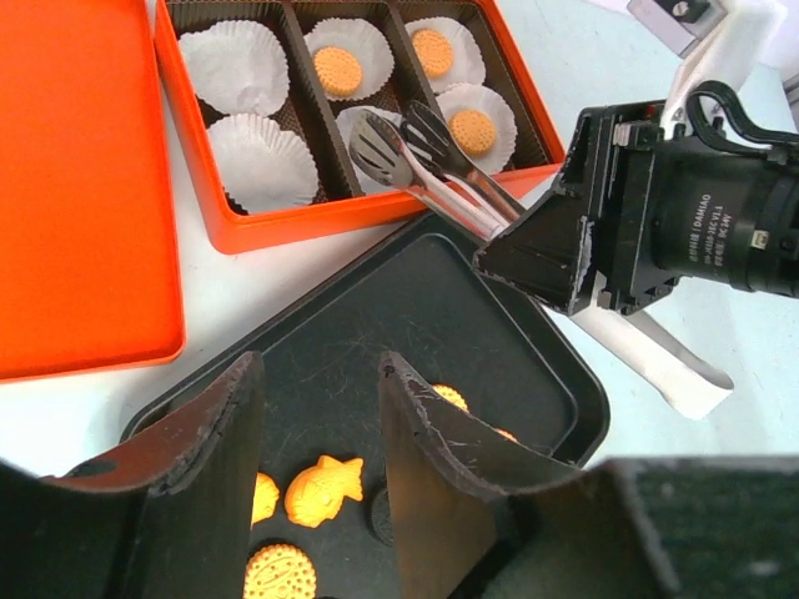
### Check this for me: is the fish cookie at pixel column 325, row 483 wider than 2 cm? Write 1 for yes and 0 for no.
1

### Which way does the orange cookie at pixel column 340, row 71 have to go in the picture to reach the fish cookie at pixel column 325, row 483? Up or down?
down

